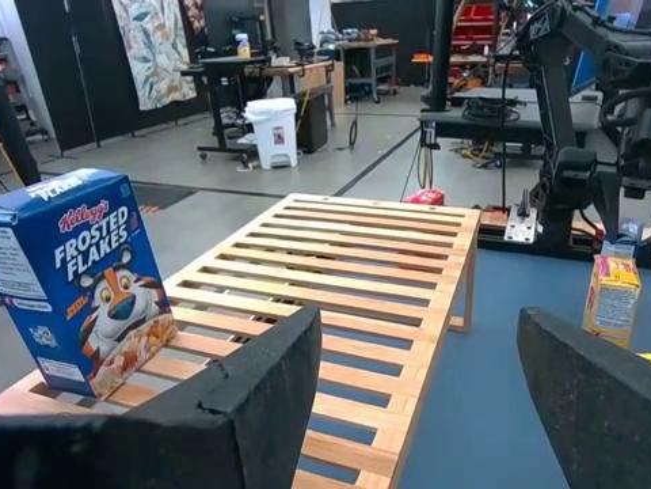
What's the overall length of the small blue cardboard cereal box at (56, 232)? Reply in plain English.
End to end, the small blue cardboard cereal box at (56, 232) spans about 12.6 cm.
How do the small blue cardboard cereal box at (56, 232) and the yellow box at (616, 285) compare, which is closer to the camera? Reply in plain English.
Looking at the small blue cardboard cereal box at (56, 232) and the yellow box at (616, 285), what sits nearer the lens is the small blue cardboard cereal box.
